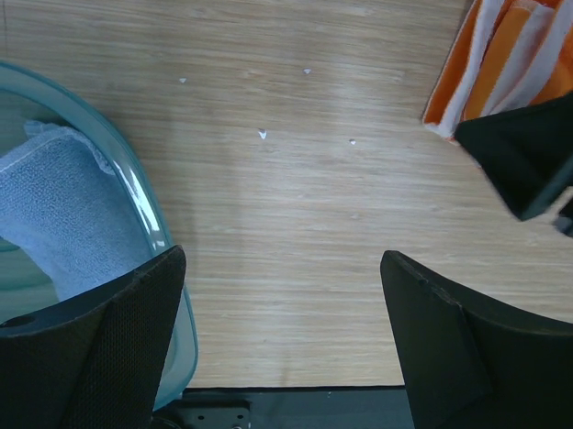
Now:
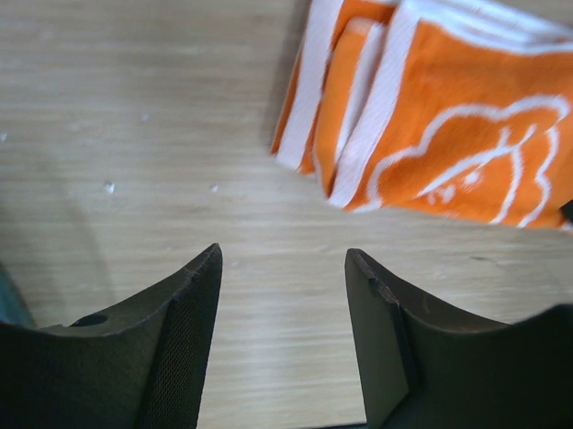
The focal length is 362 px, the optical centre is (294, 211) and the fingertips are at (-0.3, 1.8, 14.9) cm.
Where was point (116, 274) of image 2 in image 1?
[249, 217]
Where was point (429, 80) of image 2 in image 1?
out of view
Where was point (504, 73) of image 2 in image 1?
out of view
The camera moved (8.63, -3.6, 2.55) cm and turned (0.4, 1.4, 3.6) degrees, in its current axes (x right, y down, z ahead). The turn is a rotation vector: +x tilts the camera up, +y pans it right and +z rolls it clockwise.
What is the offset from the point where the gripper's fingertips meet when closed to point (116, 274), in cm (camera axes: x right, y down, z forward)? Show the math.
Match in image 1: (249, 217)
Lens distortion: small
Corrected for the turn = (249, 217) rotated by (-0.4, -1.4, -3.6) degrees = (241, 223)
Shift in x = 241 - 116 = 125 px
Pixels from centre = 241 - 294 = -53 px
Depth = (focal length · move right - pixels from centre · move ahead) / shift = (362 · 8.63 - (-53) · 2.55) / 125 = (3124.06 - (-135.15)) / 125 = 3259.21 / 125 = 26.1 cm
Right of the camera ≈ -13.0 cm
Down from the camera ≈ 4.6 cm
From the fingertips = (right, down, depth) - fingertips = (-13.0, 4.6, 26.1) - (-0.3, 1.8, 14.9) = (-12.7, 2.8, 11.2) cm
Would the fingertips close on that exact spot? no
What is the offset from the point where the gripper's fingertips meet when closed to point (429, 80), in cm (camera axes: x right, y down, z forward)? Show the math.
Match in image 1: out of view, so can't triangulate
Estimated depth ≈ 21.1 cm
Right of the camera ≈ 7.9 cm
Down from the camera ≈ -7.8 cm
From the fingertips = (right, down, depth) - fingertips = (7.9, -7.8, 21.1) - (-0.3, 1.8, 14.9) = (8.2, -9.6, 6.2) cm
Would the fingertips close on that exact spot? no
